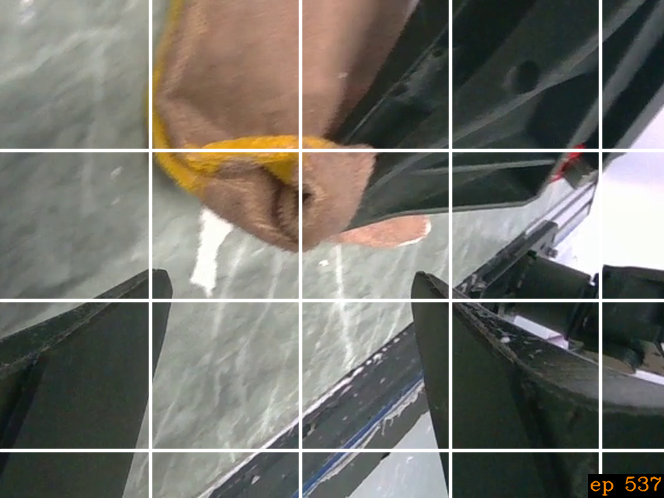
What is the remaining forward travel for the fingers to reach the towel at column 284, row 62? approx. 6.2 centimeters
